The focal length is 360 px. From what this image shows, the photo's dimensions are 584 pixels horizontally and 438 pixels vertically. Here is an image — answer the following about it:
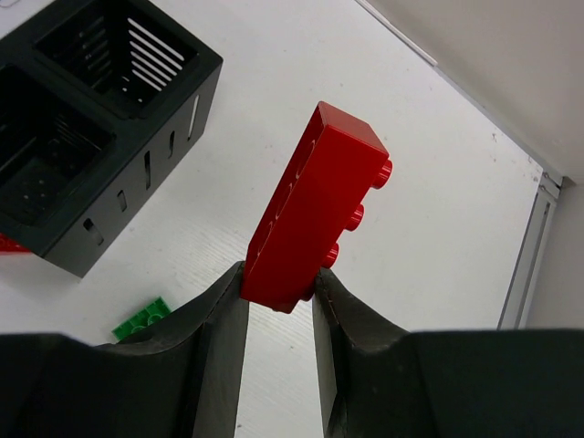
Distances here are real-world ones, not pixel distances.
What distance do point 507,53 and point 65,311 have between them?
64.2cm

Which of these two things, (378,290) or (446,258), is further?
(446,258)

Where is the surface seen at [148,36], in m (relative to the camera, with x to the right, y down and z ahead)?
(-0.115, -0.147, 0.283)

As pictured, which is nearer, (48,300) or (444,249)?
(48,300)

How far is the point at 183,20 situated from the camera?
42.1 cm

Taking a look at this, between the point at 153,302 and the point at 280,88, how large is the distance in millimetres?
290

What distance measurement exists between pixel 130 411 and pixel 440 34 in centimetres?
64.4

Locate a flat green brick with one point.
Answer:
[141, 319]

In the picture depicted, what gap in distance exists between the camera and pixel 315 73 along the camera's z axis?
1.551ft

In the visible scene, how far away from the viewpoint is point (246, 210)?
391mm

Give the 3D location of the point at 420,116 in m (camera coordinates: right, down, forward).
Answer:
(0.184, -0.153, 0.523)

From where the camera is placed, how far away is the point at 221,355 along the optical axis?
0.275ft

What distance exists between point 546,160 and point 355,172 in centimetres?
67.2

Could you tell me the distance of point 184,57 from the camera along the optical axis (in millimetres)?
281

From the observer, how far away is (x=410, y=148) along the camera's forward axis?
50.0 cm

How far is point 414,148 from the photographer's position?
504 millimetres

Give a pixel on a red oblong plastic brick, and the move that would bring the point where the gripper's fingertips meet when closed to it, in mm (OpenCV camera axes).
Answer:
[315, 210], offset (11, -23, -43)

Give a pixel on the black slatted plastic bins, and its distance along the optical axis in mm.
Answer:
(137, 173), 265 mm

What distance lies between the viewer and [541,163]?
0.608 meters

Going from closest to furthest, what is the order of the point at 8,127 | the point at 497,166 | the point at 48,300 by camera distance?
the point at 8,127, the point at 48,300, the point at 497,166

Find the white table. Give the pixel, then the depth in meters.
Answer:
(438, 228), 0.483 meters
